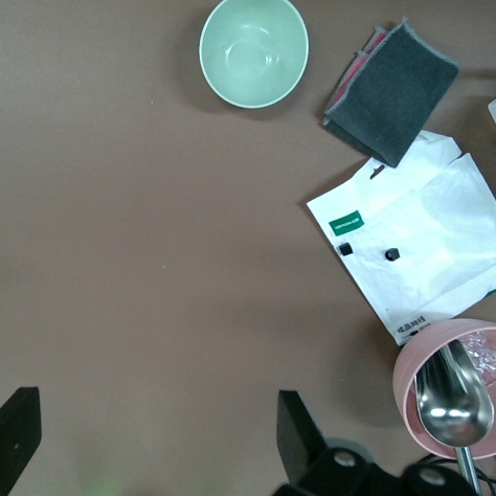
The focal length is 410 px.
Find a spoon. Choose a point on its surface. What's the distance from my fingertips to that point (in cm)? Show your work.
Where the fingertips would meet: at (162, 400), depth ≈ 16.4 cm
Spoon: at (458, 387), depth ≈ 54.7 cm
Forward = object depth - fingertip depth = 54.7 - 16.4 = 38.3 cm
Right of the fingertips ≈ 37.9 cm
Down from the fingertips ≈ 12.4 cm
Total distance = √(forward² + right² + down²) = √(38.3² + 37.9² + 12.4²) = 55.3 cm
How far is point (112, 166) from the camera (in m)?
0.519
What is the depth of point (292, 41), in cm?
45.4
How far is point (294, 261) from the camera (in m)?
0.558
